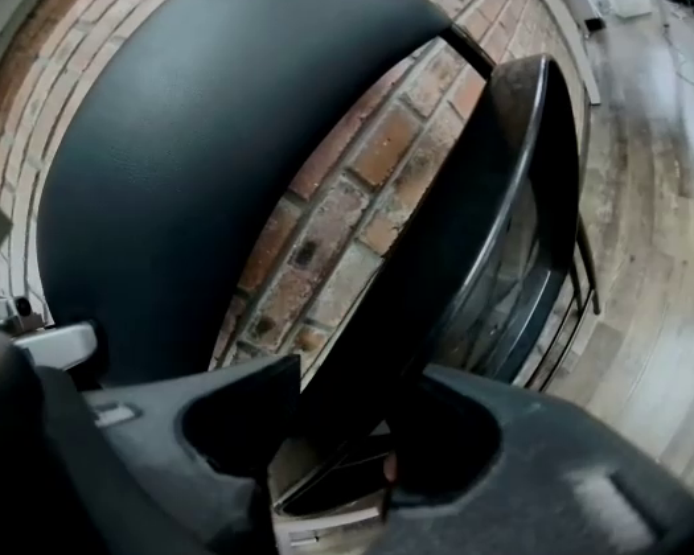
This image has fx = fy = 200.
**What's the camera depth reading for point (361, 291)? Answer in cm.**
26.6

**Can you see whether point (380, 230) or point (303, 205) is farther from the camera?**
point (380, 230)

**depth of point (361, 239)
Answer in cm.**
23.9

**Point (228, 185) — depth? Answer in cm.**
13.5

